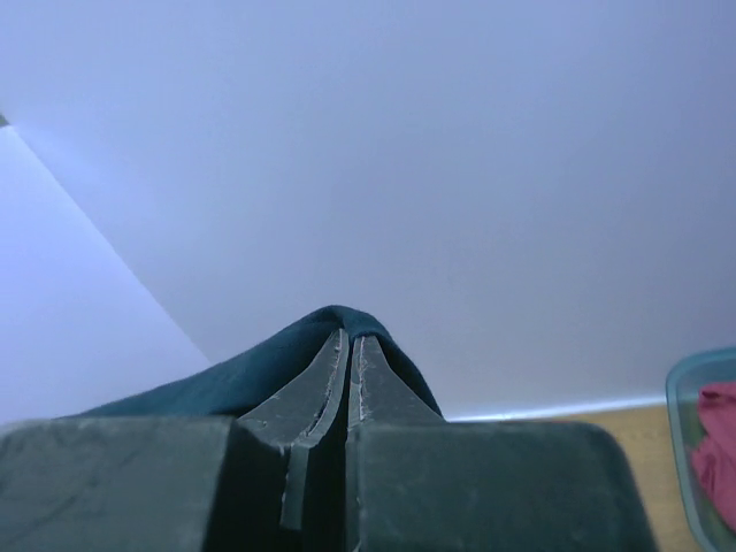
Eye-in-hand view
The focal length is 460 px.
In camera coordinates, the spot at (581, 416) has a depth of 31.9 in.
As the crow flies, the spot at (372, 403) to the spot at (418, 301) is 27.6 in.
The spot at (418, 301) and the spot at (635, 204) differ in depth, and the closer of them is the spot at (635, 204).
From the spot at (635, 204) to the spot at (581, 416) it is 16.1 in.
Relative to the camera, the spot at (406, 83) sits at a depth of 23.1 in.
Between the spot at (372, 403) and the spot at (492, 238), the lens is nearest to the spot at (372, 403).
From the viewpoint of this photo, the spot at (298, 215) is 29.2 in away.
